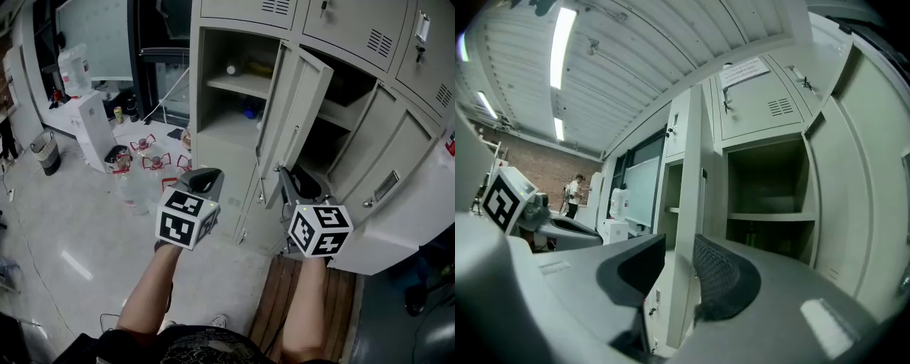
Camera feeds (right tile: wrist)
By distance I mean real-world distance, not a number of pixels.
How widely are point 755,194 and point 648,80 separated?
2.012m

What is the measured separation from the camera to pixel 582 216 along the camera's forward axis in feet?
9.464

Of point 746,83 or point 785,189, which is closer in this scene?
point 746,83

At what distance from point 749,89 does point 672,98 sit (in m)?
1.527

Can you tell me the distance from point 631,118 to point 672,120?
2232 mm

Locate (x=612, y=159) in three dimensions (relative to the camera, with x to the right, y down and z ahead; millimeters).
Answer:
(-2497, -795, 3602)

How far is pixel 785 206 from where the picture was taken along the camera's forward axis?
473 millimetres

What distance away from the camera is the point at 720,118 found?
0.382 meters

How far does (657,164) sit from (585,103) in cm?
203.4

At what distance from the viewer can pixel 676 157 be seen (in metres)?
0.497

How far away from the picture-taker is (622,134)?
2.705 meters

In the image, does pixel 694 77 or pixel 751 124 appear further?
pixel 694 77

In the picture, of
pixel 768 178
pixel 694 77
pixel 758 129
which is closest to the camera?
pixel 758 129

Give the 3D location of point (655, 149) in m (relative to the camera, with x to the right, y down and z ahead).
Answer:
(-0.587, -0.709, 2.334)

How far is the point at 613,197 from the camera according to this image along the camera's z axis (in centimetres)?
150.3

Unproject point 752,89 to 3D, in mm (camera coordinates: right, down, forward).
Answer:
(260, -337, 306)

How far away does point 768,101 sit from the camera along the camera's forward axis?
26.6 cm

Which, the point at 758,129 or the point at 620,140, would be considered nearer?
the point at 758,129

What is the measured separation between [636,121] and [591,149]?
300.1 cm

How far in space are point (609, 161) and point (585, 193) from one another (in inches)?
59.96

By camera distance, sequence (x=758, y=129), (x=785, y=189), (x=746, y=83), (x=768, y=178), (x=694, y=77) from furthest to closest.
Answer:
(x=694, y=77)
(x=768, y=178)
(x=785, y=189)
(x=746, y=83)
(x=758, y=129)

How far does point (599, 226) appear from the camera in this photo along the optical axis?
9.943 ft

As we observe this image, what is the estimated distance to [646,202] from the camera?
6.610 ft
